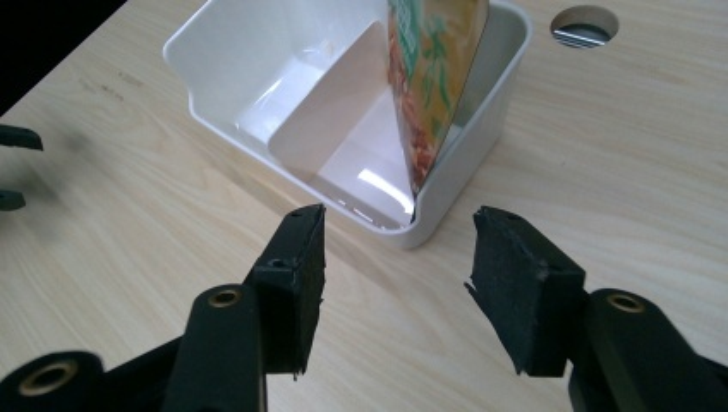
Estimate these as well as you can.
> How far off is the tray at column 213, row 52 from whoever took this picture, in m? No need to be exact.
Approx. 0.30 m
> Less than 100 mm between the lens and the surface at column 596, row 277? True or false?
False
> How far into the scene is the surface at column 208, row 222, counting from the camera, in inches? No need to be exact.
Approx. 12 in
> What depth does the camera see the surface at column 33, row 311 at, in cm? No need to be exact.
Approx. 32 cm
